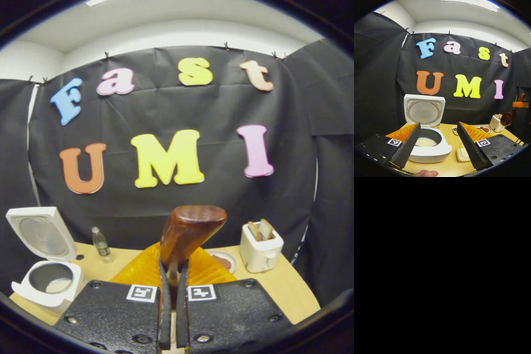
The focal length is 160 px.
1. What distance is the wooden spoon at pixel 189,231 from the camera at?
3.1 in.
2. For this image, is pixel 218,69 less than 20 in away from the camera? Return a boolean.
False
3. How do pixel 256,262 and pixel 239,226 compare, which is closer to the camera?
Pixel 256,262.
